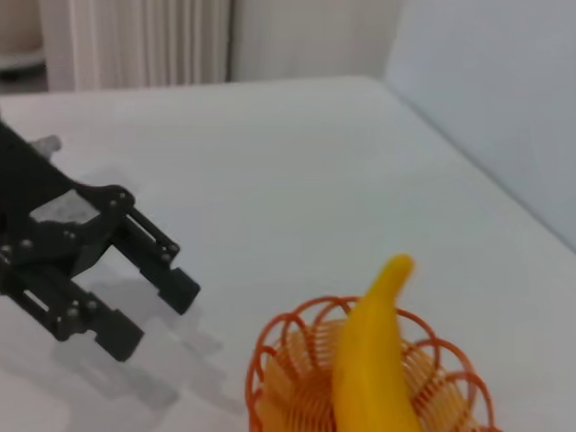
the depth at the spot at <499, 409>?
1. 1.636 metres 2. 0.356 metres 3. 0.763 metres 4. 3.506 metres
2.
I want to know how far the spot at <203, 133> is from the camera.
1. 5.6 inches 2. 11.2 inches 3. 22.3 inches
3.
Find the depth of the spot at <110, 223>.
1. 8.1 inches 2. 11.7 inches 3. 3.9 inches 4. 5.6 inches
2.
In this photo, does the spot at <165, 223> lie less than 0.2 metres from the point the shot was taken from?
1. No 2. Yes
1.
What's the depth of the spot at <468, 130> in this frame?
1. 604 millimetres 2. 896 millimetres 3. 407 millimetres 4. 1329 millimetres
1.
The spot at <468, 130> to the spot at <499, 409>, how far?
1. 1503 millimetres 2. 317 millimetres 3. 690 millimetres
2.
